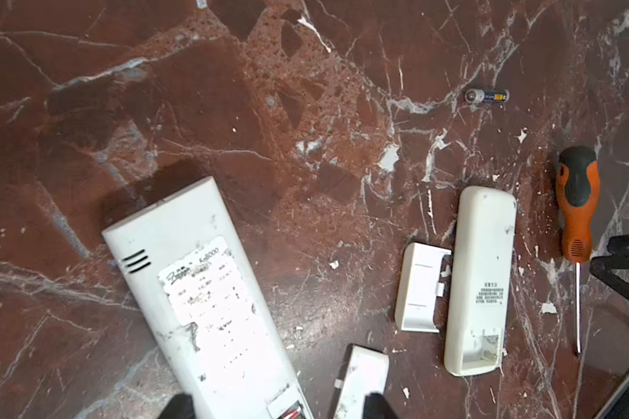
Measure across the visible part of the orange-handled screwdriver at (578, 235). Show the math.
Real span ≈ 20.4 cm
Opposite edges: (578, 145), (578, 354)
Span in the image = 354 - 145 = 209 px
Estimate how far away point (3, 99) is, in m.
0.160
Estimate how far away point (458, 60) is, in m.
0.294
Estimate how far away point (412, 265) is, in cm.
26.6
